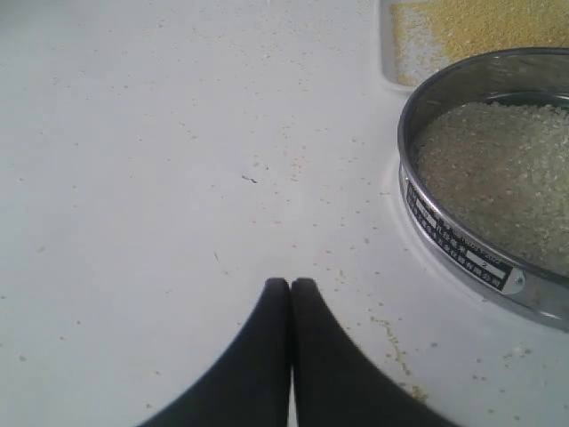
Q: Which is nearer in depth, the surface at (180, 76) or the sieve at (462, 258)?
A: In the depth comparison of the surface at (180, 76) and the sieve at (462, 258), the closer one is the sieve at (462, 258).
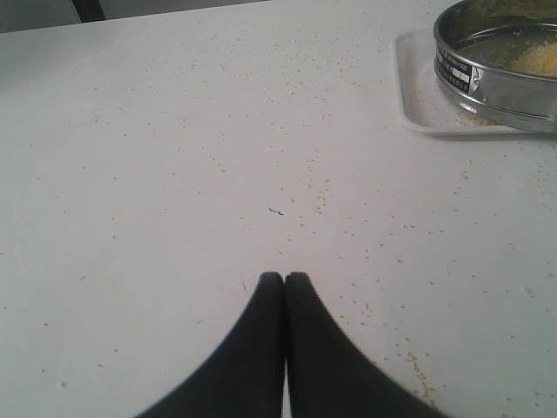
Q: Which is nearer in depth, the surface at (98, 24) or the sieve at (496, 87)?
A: In the depth comparison of the surface at (98, 24) and the sieve at (496, 87), the closer one is the sieve at (496, 87).
